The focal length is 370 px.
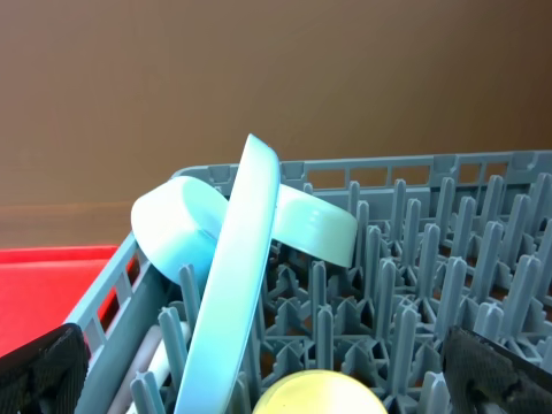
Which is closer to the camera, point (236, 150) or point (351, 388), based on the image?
point (351, 388)

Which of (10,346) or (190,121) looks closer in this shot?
(10,346)

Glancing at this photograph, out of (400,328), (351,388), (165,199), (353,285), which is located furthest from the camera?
(353,285)

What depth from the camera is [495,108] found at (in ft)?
1.857

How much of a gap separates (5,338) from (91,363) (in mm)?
188

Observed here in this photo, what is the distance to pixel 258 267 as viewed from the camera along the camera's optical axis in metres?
0.149

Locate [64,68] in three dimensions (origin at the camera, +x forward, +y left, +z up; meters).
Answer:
(0.551, 0.320, 0.210)

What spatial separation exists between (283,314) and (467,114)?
435 mm

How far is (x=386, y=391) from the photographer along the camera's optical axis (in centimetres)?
28.1

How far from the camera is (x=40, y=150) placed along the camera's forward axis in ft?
1.977

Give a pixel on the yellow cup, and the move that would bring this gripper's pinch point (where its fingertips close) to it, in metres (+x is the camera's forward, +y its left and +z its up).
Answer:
(320,396), offset (0.066, -0.022, -0.047)

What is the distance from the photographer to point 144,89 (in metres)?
0.562

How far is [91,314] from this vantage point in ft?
0.803

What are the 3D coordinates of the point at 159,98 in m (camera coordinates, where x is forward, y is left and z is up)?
(0.567, 0.180, 0.167)

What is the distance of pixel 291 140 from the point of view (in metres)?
0.591

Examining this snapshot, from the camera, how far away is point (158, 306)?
337mm

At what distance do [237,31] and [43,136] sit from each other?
14.11 inches

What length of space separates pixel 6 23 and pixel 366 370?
0.655 m
